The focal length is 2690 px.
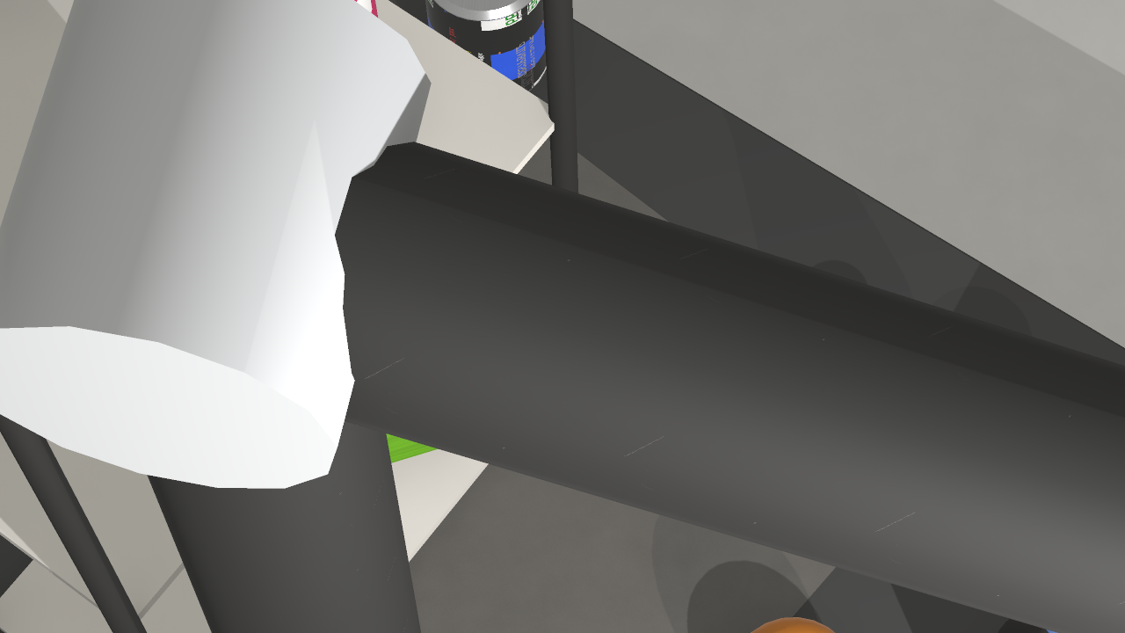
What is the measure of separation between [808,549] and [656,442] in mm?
63

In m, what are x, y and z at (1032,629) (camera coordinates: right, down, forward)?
(0.235, 0.157, 1.345)

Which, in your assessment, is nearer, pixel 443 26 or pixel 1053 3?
pixel 443 26

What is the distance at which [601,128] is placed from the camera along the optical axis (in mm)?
1679

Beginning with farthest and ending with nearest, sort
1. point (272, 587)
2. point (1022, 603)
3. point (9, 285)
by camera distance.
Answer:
1. point (272, 587)
2. point (1022, 603)
3. point (9, 285)

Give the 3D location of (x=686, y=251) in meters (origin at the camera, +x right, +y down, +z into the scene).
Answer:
(0.036, -0.019, 0.777)

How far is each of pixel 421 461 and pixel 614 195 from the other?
8.34 inches

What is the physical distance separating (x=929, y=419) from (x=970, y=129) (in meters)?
1.69

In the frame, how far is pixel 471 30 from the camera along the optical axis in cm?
160.2

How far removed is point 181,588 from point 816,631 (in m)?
0.37

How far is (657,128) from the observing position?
1679mm

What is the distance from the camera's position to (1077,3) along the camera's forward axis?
2478 millimetres

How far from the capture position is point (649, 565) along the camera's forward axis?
1559mm

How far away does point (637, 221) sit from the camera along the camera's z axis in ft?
2.57

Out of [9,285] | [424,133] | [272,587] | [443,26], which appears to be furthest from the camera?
[443,26]

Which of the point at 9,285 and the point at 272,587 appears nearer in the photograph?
the point at 9,285

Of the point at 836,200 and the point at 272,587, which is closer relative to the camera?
the point at 272,587

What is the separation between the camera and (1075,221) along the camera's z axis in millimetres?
2386

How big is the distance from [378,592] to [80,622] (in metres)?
0.58

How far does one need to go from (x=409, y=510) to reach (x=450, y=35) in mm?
288

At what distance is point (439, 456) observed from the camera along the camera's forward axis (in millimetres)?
1582

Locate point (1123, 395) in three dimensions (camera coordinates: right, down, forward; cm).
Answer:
(16.6, 2.3, 79.7)

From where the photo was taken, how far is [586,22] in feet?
8.14
